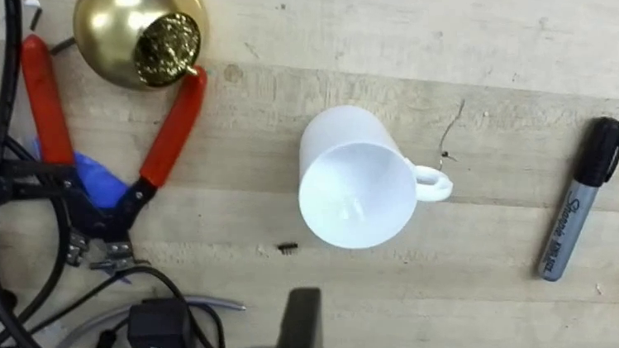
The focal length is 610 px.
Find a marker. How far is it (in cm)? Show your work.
Position in the image: (576, 201)
Opposite edges: (552, 280), (614, 119)
Size in pixels = sqrt((614 - 552)^2 + (280 - 119)^2) = 173 px
Actual size ≈ 13.7 cm
Depth = focal length * actual size / size in pixels = 610 * 13.7 / 173 = 48.3 cm
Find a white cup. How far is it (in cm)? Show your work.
Position in the image: (353, 190)
Opposite edges: (315, 235), (394, 141)
Size in pixels = sqrt((394 - 315)^2 + (235 - 141)^2) = 123 px
Actual size ≈ 7.6 cm
Depth = focal length * actual size / size in pixels = 610 * 7.6 / 123 = 37.7 cm
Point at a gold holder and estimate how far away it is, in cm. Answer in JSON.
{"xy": [126, 25], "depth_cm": 31.6}
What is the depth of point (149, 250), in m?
0.461
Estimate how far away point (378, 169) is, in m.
0.362
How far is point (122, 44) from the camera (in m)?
0.320
